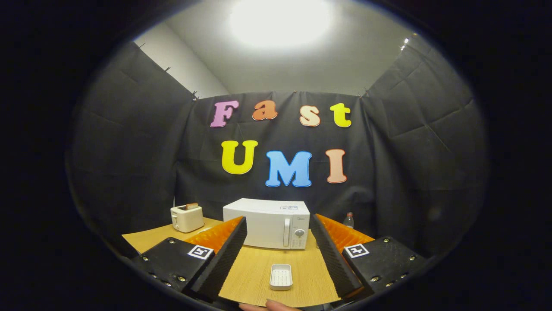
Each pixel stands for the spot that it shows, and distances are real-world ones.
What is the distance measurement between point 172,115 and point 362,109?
5.701ft

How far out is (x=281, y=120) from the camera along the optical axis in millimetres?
1124

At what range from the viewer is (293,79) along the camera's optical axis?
223.7cm

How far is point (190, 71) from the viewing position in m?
1.445

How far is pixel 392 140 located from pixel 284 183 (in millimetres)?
835

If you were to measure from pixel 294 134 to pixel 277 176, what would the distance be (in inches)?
15.35

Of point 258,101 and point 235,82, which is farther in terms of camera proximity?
point 235,82

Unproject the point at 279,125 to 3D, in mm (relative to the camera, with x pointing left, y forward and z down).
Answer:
(10, 1115, -336)

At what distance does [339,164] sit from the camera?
100.7cm

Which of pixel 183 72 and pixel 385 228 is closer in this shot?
pixel 385 228

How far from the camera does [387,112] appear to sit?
0.748 meters

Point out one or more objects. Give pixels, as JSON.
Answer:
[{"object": "black cloth wall", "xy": [129, 150]}]

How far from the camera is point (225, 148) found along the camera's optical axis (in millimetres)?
1099

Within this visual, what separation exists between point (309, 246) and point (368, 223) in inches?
22.09

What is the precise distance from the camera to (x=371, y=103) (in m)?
0.942

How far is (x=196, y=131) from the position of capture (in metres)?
1.123

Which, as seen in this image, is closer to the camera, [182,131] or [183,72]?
[182,131]

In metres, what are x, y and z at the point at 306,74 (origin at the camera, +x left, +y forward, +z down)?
(-0.468, 2.074, -1.793)
